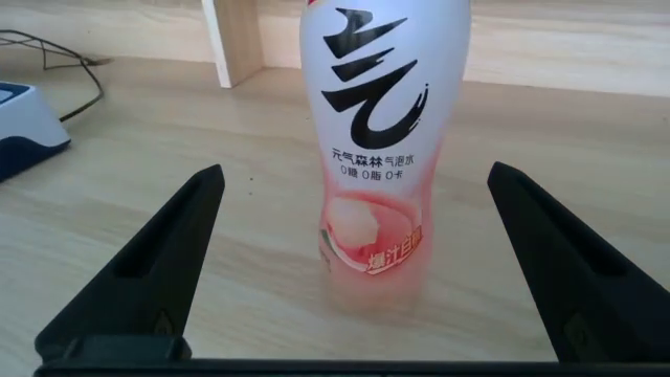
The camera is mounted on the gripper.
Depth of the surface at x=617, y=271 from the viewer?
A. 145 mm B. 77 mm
B. 77 mm

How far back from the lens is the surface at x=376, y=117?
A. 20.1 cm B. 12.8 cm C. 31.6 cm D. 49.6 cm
B. 12.8 cm

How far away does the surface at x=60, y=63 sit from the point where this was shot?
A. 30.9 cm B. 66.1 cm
B. 66.1 cm

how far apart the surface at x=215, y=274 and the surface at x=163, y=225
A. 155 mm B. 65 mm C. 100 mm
A. 155 mm

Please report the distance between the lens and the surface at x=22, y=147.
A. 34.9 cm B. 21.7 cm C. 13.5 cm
A. 34.9 cm

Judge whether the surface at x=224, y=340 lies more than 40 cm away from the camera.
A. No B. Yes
A. No

